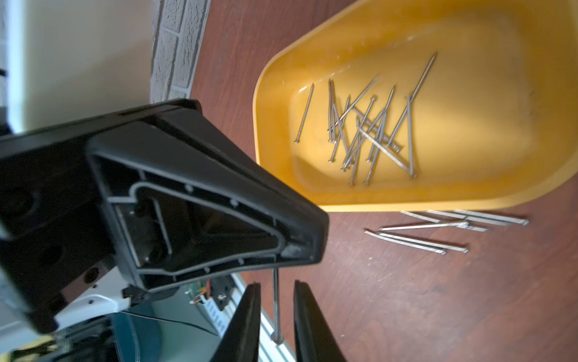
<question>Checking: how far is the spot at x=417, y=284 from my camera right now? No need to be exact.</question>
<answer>22cm</answer>
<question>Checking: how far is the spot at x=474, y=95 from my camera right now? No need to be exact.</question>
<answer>18cm</answer>
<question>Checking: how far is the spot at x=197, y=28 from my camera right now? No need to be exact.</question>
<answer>51cm</answer>
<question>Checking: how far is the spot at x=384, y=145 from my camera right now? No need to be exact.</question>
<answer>23cm</answer>
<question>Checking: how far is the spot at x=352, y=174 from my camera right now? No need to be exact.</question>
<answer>25cm</answer>
